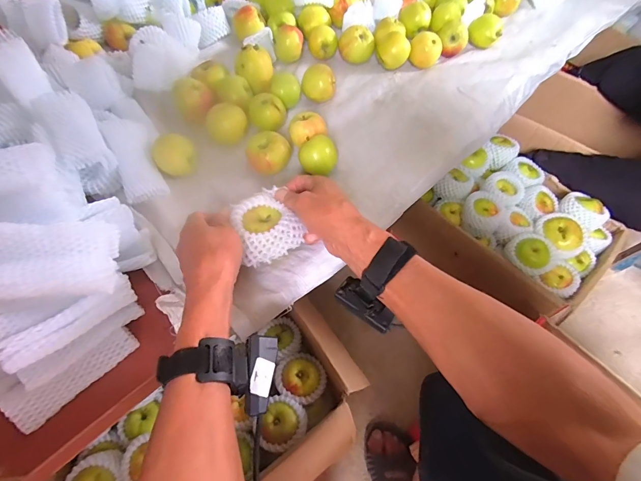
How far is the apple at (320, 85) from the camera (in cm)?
63.4
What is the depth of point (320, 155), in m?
0.519
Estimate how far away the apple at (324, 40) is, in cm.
69.5
